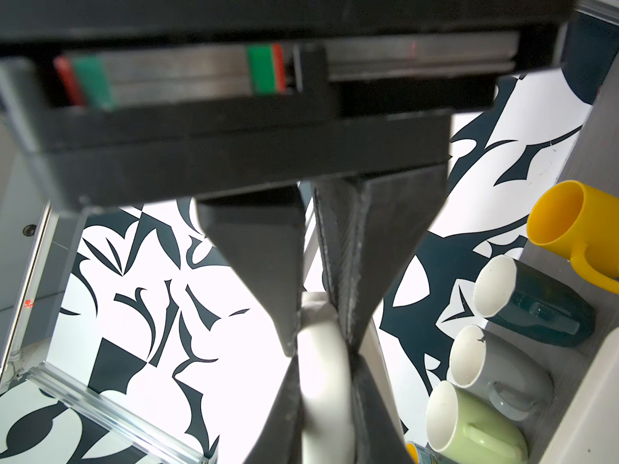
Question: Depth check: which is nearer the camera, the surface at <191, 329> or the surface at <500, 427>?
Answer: The surface at <500, 427>

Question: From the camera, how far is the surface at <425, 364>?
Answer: ~56.9 cm

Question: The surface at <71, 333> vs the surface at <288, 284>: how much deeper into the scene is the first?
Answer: ~68.4 cm

